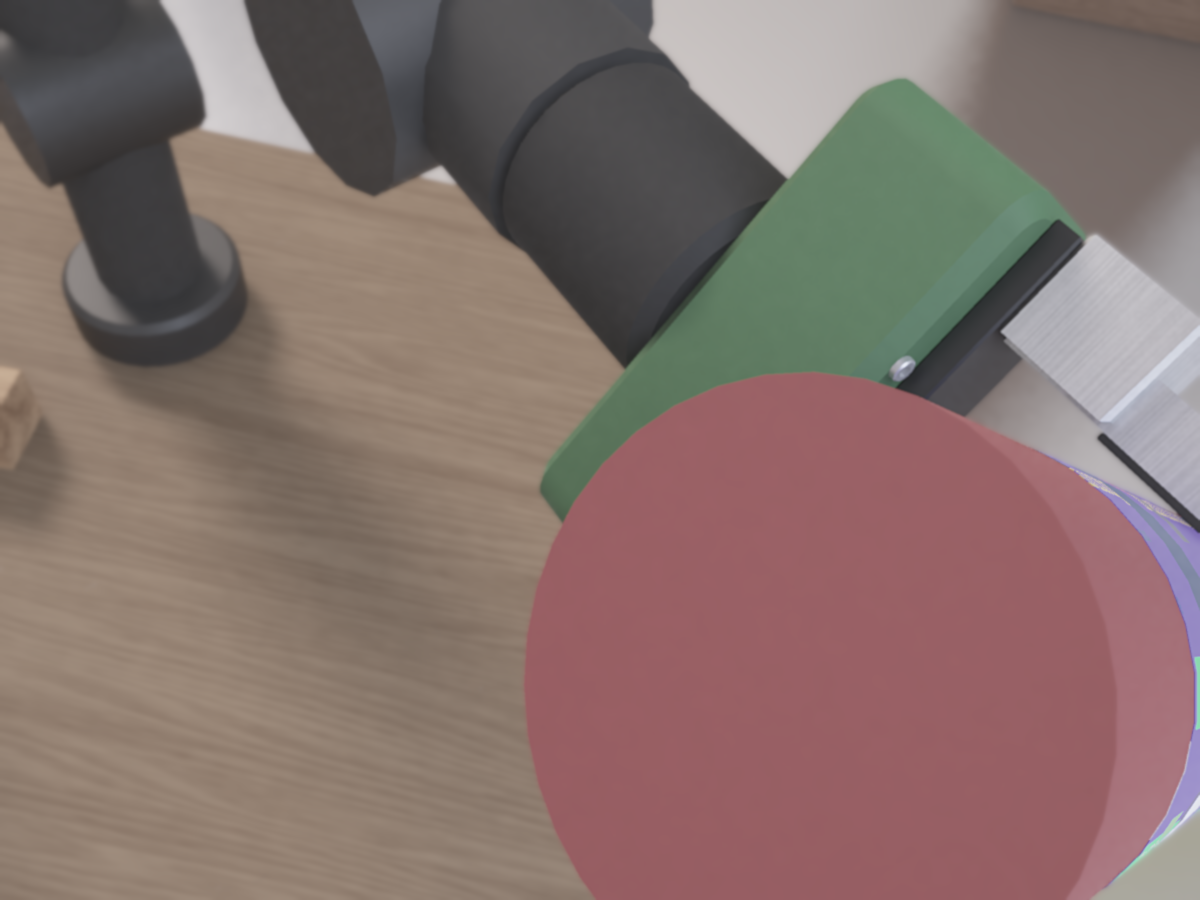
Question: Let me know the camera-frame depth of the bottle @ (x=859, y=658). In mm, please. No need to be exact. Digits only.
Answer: 109

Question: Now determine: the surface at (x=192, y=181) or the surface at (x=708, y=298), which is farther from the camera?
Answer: surface at (x=192, y=181)

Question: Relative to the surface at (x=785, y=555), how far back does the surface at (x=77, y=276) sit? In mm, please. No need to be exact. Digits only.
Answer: 549

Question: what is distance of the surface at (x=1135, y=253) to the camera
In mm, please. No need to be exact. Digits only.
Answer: 1893

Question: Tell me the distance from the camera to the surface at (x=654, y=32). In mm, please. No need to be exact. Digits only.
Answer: 2126

